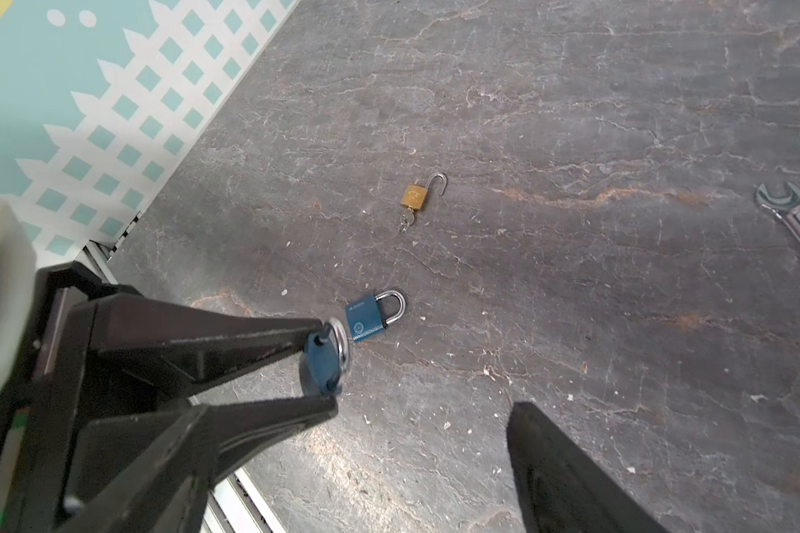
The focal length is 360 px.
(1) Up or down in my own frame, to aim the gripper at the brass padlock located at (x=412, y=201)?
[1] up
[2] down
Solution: [2]
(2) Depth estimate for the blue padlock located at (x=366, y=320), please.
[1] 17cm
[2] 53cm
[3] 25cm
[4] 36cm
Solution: [4]
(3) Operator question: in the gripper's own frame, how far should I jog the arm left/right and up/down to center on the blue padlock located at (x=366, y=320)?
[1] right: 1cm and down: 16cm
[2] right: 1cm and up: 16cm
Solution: [1]
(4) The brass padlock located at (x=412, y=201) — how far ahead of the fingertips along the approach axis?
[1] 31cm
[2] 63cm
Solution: [1]
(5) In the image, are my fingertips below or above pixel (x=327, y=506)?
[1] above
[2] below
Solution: [1]
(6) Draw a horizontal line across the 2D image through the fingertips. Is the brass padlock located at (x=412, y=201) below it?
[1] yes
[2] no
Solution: [2]
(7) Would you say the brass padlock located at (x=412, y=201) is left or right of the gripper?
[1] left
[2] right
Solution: [2]
